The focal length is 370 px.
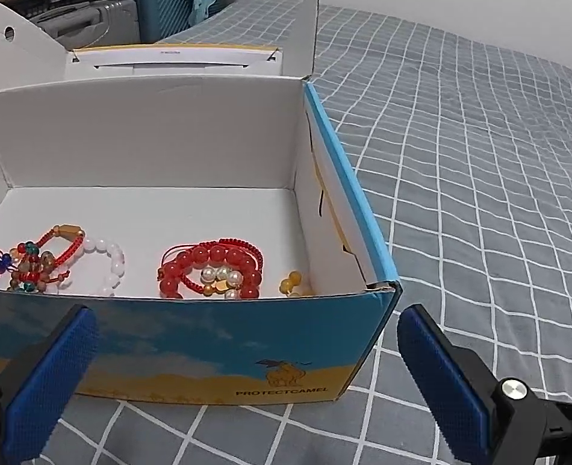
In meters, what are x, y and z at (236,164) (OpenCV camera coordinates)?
(-0.048, -0.067, 0.357)

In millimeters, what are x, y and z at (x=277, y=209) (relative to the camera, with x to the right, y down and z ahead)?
(-8, -22, 356)

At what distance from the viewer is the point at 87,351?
9.5 cm

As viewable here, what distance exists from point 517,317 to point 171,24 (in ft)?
3.56

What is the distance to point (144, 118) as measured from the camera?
0.31m

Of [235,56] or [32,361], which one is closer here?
[32,361]

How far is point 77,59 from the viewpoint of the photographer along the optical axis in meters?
0.47

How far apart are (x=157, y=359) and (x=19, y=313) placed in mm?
69

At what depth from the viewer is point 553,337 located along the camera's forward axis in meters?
0.26

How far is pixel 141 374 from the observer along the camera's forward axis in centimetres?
17.5

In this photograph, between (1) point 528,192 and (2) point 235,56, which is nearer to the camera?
(1) point 528,192

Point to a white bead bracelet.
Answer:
[116,264]

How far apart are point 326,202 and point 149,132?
188 mm

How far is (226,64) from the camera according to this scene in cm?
50.9

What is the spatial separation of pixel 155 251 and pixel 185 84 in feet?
0.48

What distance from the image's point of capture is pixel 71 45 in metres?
0.66

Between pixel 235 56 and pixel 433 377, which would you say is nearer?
pixel 433 377

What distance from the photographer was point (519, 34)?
0.92m

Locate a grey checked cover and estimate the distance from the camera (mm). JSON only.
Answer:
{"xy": [512, 206], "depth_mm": 401}
